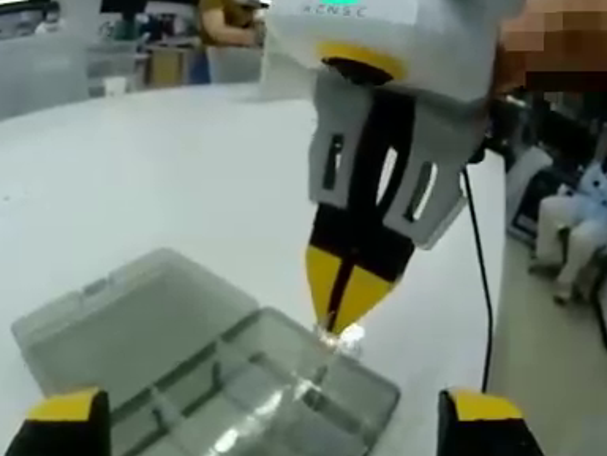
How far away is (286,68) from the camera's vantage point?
114.5cm

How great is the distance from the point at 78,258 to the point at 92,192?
155mm

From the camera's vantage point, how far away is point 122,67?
225.3 cm

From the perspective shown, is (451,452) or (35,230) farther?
(35,230)

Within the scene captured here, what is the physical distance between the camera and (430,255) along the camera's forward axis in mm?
446

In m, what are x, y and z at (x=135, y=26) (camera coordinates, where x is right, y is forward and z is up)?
(-1.964, 3.198, 2.531)

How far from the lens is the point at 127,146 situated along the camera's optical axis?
1.860ft

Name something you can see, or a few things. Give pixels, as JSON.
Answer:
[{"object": "clear plastic compartment box", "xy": [222, 453]}, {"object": "thin clear divider", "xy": [326, 352]}, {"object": "black cable", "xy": [478, 238]}]

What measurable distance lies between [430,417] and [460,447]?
0.193 metres

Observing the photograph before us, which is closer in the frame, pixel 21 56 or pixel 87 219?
pixel 87 219

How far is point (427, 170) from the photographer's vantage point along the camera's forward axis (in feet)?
0.438

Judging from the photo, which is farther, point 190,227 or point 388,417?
point 190,227

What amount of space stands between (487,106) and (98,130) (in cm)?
75.2

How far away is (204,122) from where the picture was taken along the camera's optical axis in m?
0.773

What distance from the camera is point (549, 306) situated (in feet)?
6.284

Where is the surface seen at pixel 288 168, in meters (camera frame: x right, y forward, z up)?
(-0.026, 0.599, 0.107)

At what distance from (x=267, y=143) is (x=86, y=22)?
3803mm

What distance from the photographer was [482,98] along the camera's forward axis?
0.103 meters
